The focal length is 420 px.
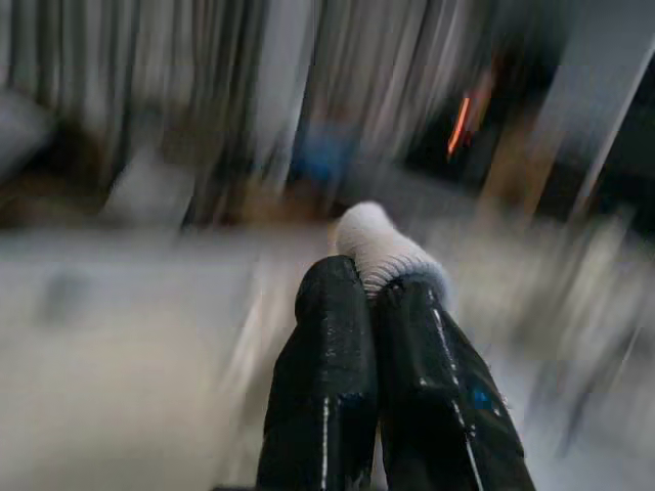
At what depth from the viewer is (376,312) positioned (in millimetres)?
73

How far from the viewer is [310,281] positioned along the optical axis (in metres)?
0.078
